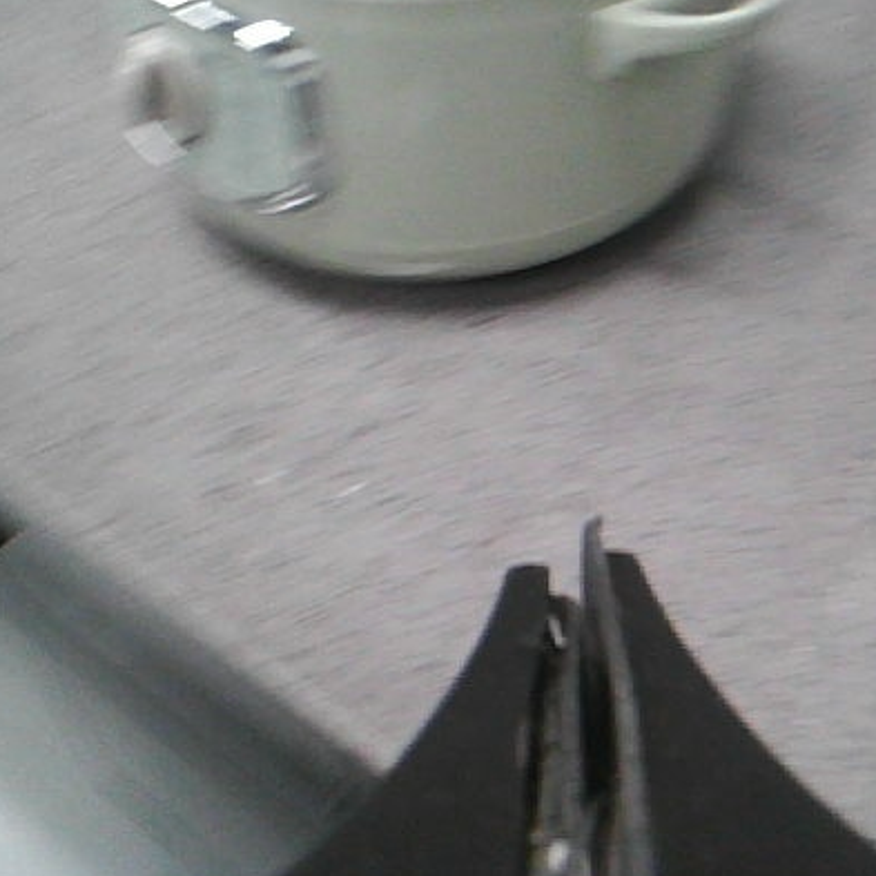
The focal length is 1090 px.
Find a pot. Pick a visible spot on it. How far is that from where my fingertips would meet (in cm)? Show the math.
Where the fingertips would meet: at (583, 645), depth ≈ 11.7 cm
Pot: at (464, 108), depth ≈ 35.7 cm
Forward = object depth - fingertip depth = 35.7 - 11.7 = 24.0 cm
Right of the fingertips ≈ -3.2 cm
Down from the fingertips ≈ -10.9 cm
Distance = sqrt(forward^2 + right^2 + down^2) = sqrt(24.0^2 + (-3.2)^2 + (-10.9)^2) = 26.6 cm
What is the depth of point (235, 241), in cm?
45.2
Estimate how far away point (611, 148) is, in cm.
39.2
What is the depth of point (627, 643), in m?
0.093
